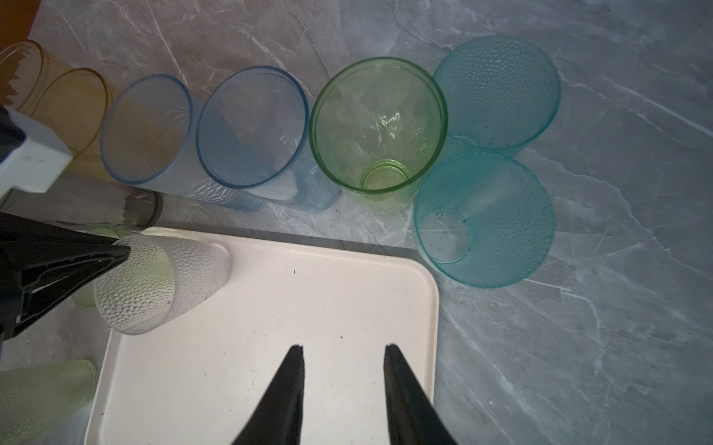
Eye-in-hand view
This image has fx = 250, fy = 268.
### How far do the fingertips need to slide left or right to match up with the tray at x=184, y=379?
left 188 mm

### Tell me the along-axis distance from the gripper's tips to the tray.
120 mm

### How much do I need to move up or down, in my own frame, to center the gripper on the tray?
down 203 mm

